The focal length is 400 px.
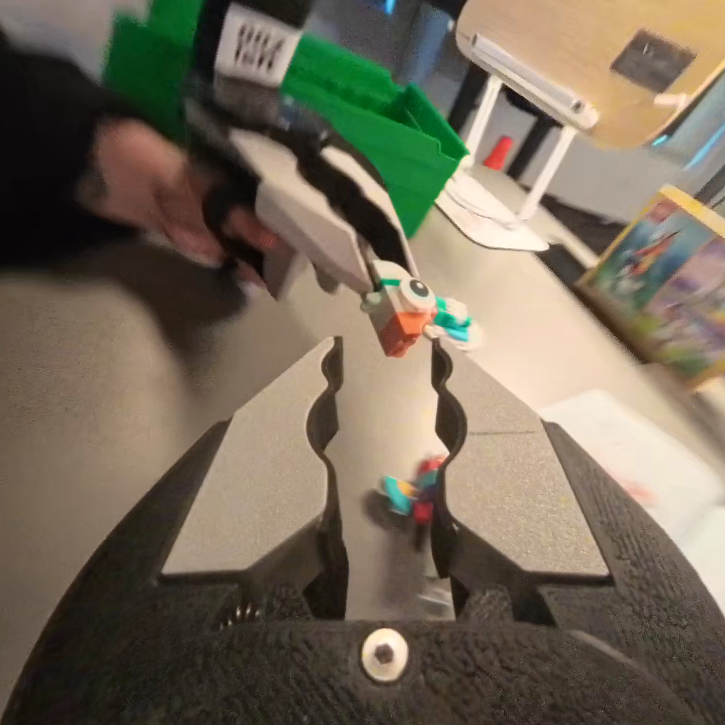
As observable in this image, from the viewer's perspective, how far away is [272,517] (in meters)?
0.072

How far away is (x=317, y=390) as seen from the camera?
10.5cm

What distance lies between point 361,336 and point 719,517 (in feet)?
0.989

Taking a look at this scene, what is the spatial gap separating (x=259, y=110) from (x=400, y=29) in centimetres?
300.7

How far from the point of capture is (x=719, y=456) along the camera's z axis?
356 mm

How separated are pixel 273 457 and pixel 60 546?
129 millimetres

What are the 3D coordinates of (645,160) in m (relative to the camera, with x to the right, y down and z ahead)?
(2.781, -1.960, 3.809)

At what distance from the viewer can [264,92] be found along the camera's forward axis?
235mm

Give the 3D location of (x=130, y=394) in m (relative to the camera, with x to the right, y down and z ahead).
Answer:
(-0.115, 0.017, 0.210)

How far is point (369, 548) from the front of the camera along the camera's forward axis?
0.193 metres

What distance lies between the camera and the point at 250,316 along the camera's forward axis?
0.279 metres

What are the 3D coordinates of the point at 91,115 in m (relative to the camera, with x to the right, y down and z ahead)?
(-0.161, -0.147, 0.259)

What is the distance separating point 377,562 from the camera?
0.620 feet

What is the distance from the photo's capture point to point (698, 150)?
3932 mm

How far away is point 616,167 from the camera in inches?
147.56
